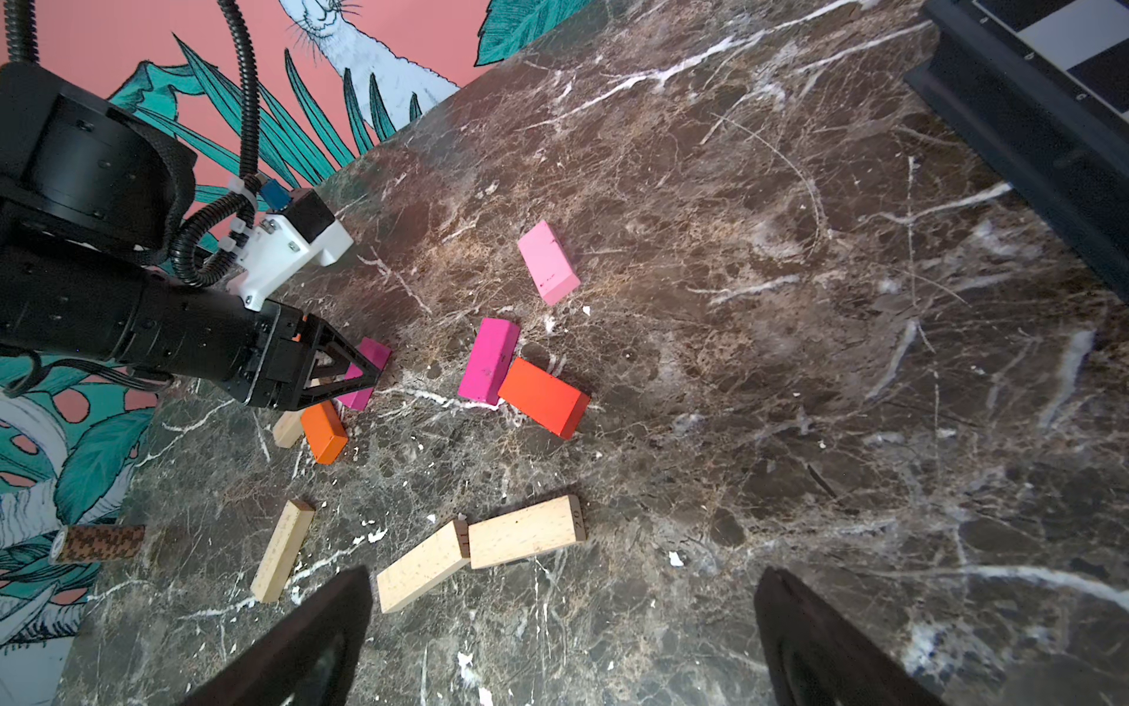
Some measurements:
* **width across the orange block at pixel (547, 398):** 2.9 cm.
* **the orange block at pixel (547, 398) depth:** 26.1 cm.
